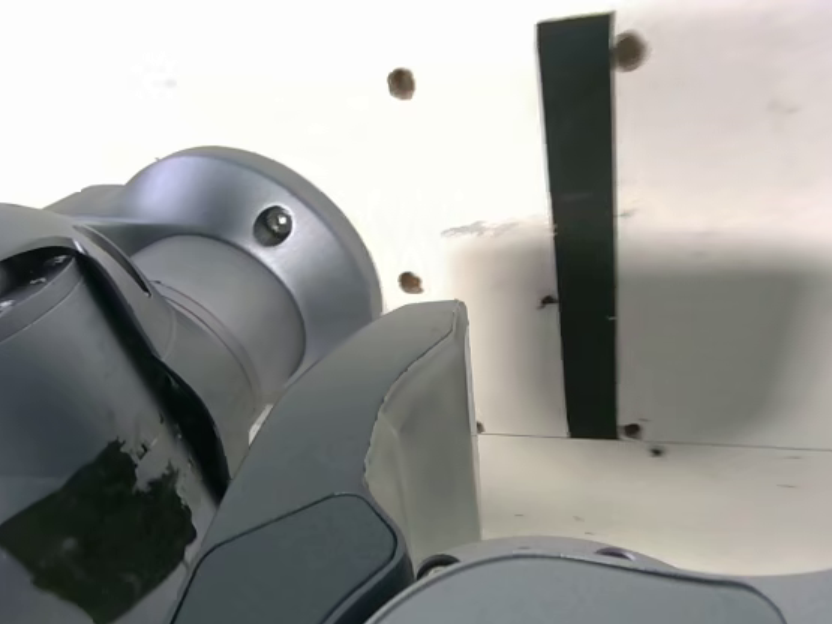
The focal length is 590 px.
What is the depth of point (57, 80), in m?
0.20
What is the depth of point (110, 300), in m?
0.13
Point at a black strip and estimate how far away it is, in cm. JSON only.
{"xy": [573, 45], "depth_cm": 15.6}
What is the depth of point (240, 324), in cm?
17.8
